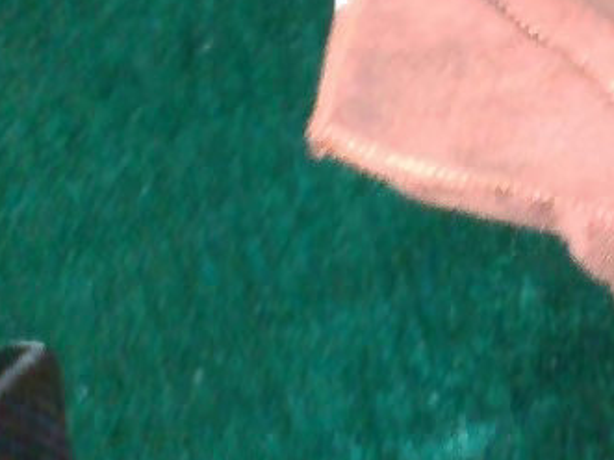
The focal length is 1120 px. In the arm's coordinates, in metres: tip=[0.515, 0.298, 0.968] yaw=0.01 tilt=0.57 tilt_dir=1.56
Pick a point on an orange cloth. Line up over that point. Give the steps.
Orange cloth: pixel (600, 140)
Spot straight below the gripper: (461, 363)
Offset right in the picture ~ 0.038 m
Offset up in the picture ~ 0.061 m
Picture right, in the arm's axes = (cos(yaw), sin(yaw)) = (cos(0.01), sin(0.01)) = (1.000, 0.010)
Picture up, in the arm's axes = (-sin(yaw), cos(yaw)) = (-0.010, 1.000)
Move = offset right * picture right + offset up * picture up = 0.038 * (1.000, 0.010) + 0.061 * (-0.010, 1.000) = (0.037, 0.061) m
New position = tip + move = (0.515, 0.298) + (0.037, 0.061) = (0.552, 0.359) m
Length of the move = sqrt(0.037**2 + 0.061**2) = 0.071 m
Lined up to begin with (within 0.02 m)? 0.071 >= 0.02, so no
